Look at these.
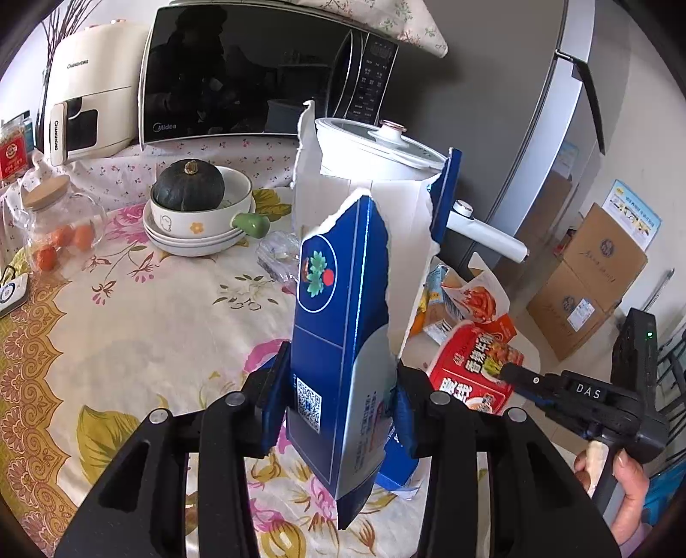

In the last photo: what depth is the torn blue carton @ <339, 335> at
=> 7.9 cm
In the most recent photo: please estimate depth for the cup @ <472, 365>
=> 20.1 cm
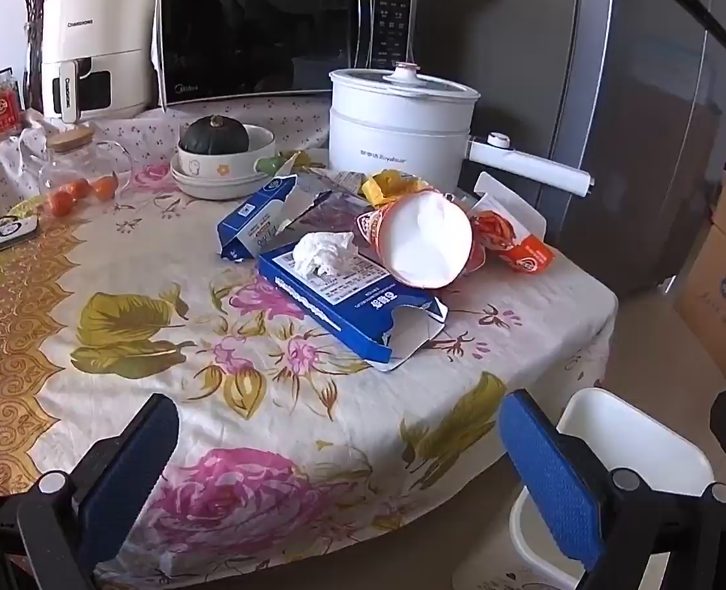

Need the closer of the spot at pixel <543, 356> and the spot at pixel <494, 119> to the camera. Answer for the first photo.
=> the spot at pixel <494, 119>
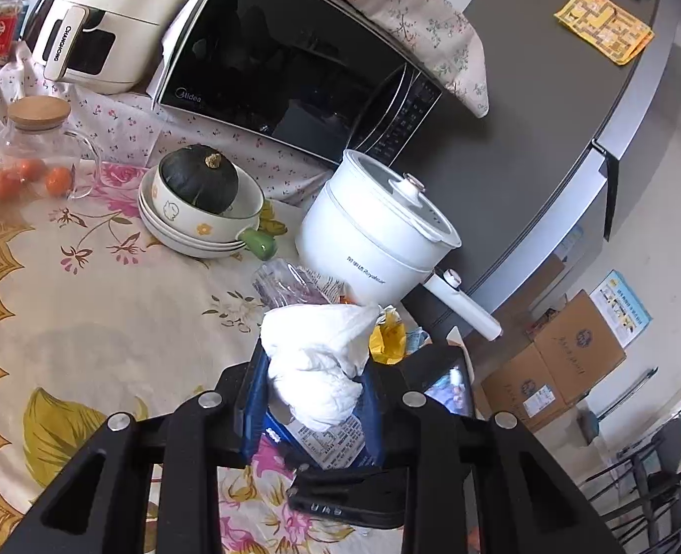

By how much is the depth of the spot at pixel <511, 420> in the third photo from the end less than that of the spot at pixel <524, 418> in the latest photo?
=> 91.4 cm
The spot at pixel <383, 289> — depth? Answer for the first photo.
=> 7.7 cm
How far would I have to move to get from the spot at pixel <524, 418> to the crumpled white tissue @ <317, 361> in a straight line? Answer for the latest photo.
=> 127.8 cm
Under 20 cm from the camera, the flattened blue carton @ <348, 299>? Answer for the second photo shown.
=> no
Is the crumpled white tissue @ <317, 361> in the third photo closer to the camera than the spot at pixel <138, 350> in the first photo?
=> yes
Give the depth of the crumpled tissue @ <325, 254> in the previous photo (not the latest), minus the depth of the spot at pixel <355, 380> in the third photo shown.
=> 26.7 cm
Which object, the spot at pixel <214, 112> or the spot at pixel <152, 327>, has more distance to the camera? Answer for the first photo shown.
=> the spot at pixel <214, 112>
